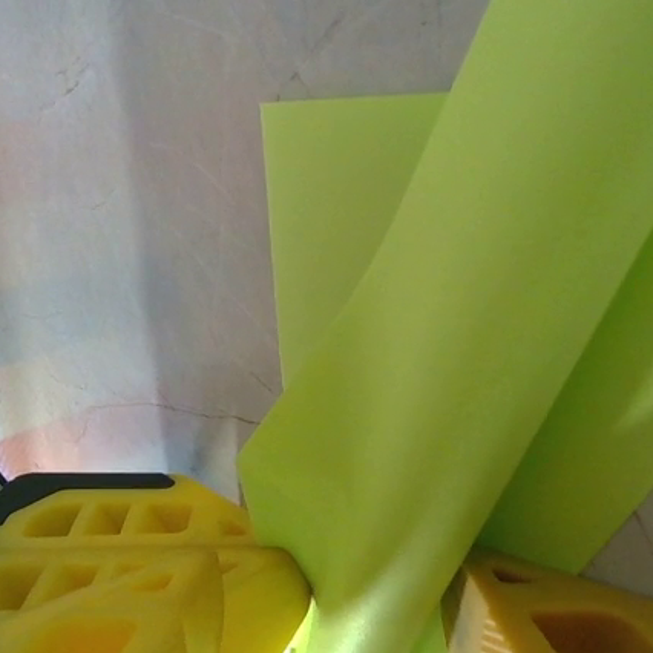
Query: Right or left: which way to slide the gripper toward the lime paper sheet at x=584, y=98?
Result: Right
